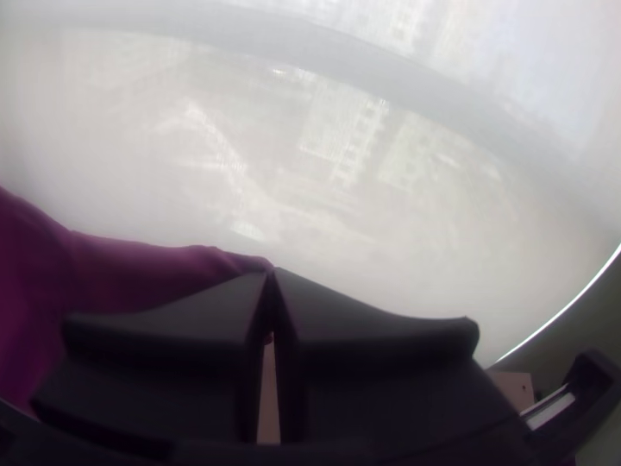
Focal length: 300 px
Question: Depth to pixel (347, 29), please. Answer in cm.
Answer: Estimated at 24.6 centimetres.

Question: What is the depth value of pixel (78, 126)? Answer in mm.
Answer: Depth: 348 millimetres.

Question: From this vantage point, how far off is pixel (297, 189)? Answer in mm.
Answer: 367 millimetres from the camera.

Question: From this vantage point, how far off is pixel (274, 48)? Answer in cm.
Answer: Roughly 26.5 centimetres.

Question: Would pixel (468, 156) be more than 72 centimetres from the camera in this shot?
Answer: Nope.

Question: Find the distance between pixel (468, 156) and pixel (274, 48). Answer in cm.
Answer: roughly 25.2 centimetres

